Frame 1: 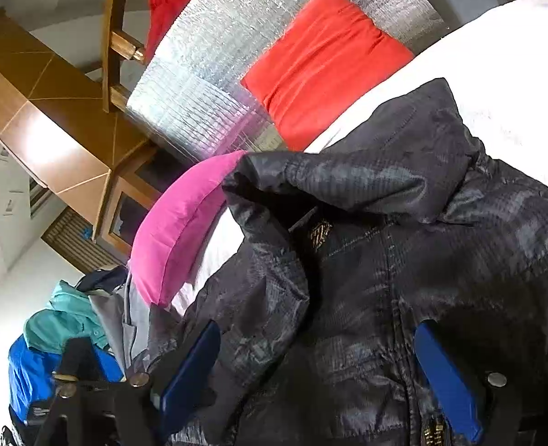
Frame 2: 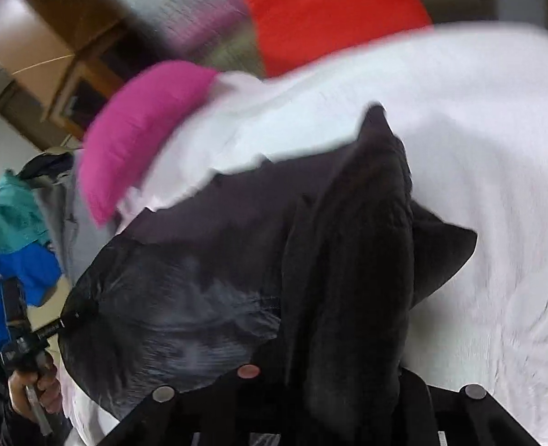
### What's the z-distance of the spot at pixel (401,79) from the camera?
approx. 12 inches

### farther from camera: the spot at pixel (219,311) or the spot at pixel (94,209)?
the spot at pixel (94,209)

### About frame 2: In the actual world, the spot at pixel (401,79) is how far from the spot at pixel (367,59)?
approx. 4 inches

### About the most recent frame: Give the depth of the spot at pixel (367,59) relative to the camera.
approx. 15 inches

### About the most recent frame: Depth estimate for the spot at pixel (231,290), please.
approx. 9 inches

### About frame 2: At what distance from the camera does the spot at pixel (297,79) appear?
approx. 18 inches

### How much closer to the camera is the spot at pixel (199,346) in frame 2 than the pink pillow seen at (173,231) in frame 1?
11 inches

